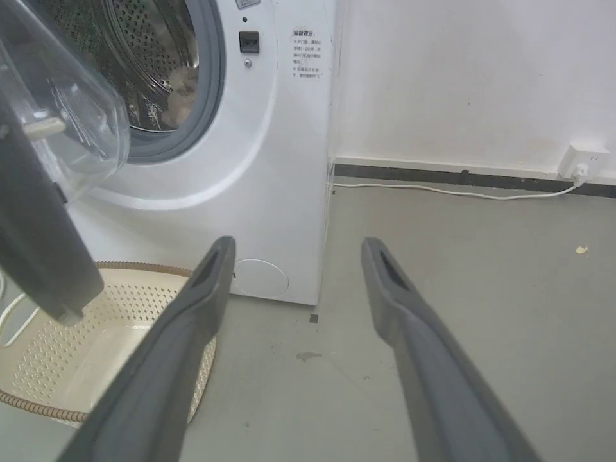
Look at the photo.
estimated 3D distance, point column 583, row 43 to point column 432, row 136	39.1 centimeters
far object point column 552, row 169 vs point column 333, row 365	point column 552, row 169
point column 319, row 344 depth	60.4 centimeters
